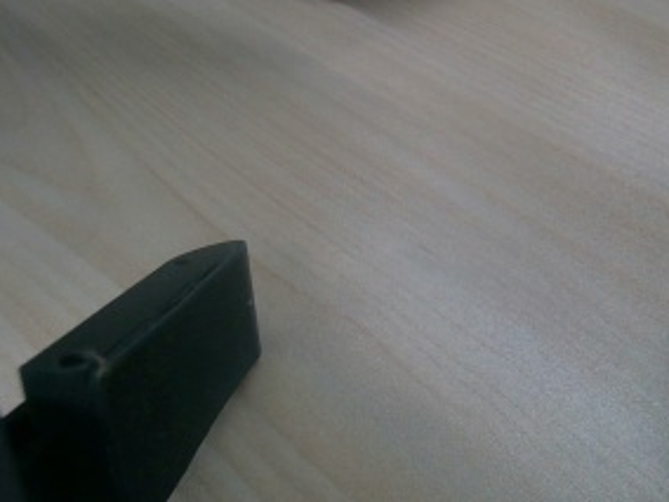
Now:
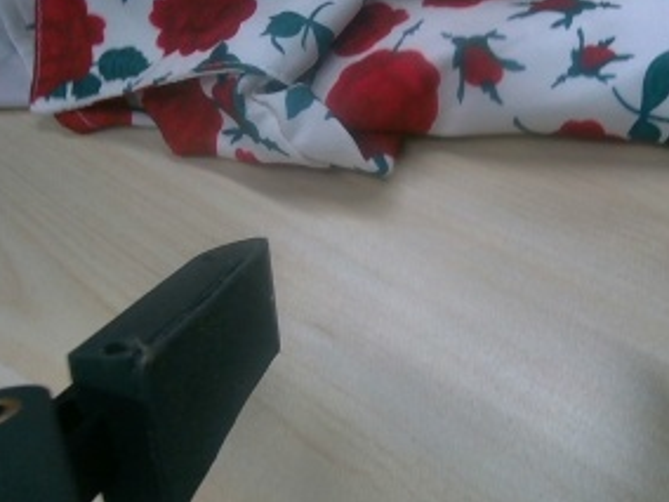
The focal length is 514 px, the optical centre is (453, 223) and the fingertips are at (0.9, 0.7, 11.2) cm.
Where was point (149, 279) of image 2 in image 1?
[231, 179]
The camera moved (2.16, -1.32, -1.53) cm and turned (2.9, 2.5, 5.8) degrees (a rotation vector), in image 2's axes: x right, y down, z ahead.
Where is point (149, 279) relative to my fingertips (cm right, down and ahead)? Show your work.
In image 1: (231, 179)
Lens distortion: small
Corrected for the turn = (231, 179) rotated by (-2.9, -2.5, -5.8) degrees = (202, 229)
Parallax in x = 202 - 149 = 53 px
Pixels from centre = 202 - 453 = -251 px
Depth = (focal length × move right - pixels from centre × move ahead) / parallax = (514 × 2.16 - (-251) × (-1.53)) / 53 = (1110.24 - 384.03) / 53 = 726.21 / 53 = 13.7 cm
Right of the camera = (x - centre x) × depth / focal length = (149 - 453) × 13.7 / 514 = -8.1 cm
Down from the camera = (y - centre y) × depth / focal length = (279 - 223) × 13.7 / 514 = 1.5 cm
Offset = (right, down, depth) - fingertips = (-8.1, 1.5, 13.7) - (0.9, 0.7, 11.2) = (-9.0, 0.8, 2.5) cm
Would closing now pinch that exact spot? no
